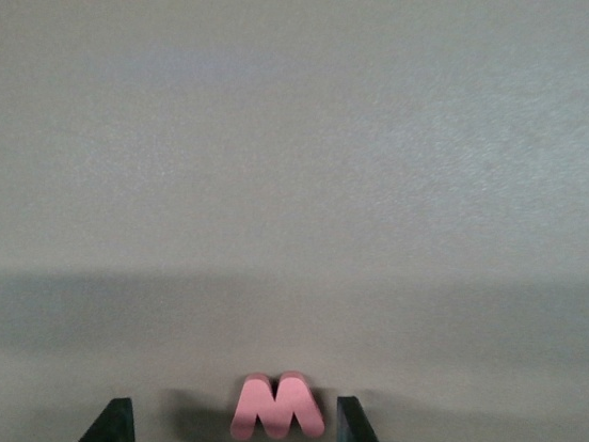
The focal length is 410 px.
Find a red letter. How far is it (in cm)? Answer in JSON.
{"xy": [295, 399], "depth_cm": 15.6}
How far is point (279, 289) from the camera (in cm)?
16.2
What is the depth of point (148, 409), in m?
0.17
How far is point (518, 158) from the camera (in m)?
0.15
